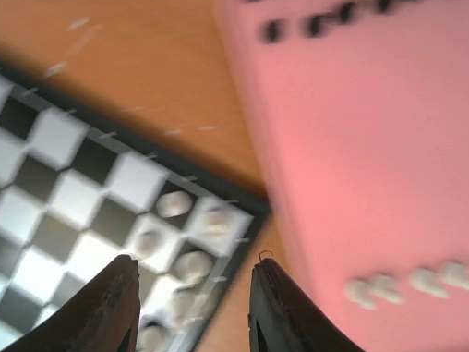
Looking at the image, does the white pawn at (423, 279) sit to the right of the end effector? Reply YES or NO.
YES
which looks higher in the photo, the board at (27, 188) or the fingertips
the board at (27, 188)
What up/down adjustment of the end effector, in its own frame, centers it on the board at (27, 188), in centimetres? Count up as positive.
-6.5
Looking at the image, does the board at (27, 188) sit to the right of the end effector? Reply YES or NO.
NO
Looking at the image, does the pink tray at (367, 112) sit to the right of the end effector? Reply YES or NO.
YES
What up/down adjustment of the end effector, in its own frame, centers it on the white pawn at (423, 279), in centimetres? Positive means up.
-12.0
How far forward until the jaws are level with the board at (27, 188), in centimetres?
14.6
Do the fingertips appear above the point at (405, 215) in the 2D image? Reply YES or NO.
NO
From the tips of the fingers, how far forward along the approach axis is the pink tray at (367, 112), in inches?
6.5
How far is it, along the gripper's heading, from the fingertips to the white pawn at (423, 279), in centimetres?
11.9
